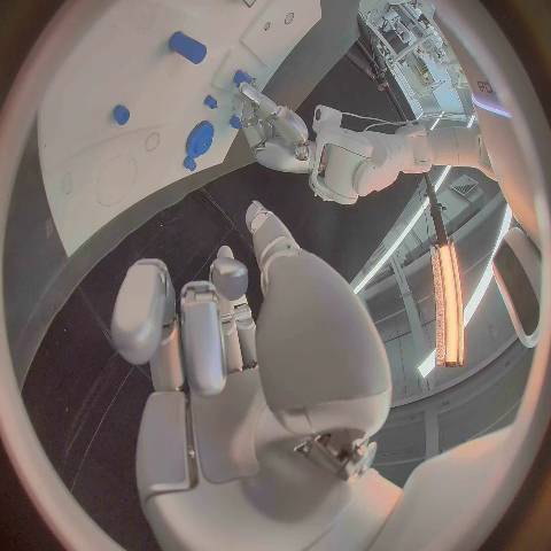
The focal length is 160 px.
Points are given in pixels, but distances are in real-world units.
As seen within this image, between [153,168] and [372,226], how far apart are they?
1410 millimetres

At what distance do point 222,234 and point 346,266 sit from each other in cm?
102.3

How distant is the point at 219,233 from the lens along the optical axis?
2.606ft

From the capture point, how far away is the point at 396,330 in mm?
2263

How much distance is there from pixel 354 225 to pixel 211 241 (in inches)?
41.38

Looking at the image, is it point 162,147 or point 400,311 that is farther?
point 400,311

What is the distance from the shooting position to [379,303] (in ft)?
8.22

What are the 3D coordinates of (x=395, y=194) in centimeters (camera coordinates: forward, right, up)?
(100.5, 107.2, 55.5)

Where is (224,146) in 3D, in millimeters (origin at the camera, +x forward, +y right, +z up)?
(337, -119, 267)

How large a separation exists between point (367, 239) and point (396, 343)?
7.356 ft

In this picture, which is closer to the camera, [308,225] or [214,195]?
[214,195]

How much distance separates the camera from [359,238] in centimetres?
114.9

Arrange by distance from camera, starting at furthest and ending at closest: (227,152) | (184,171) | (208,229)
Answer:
(208,229) > (227,152) > (184,171)

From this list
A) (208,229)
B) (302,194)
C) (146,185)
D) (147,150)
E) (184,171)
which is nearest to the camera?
(147,150)

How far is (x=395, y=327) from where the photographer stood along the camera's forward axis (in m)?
2.29

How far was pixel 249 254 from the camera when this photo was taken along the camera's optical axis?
87.4cm

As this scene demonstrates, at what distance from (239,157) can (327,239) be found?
0.89 m

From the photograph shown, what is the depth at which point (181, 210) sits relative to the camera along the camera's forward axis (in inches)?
26.23

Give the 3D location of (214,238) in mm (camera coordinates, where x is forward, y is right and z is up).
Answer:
(774, -297, 156)

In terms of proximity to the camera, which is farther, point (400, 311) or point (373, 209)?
point (400, 311)

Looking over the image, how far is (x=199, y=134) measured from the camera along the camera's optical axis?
8.13 inches

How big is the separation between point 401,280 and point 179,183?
10.122 feet

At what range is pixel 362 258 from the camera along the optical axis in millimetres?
1216
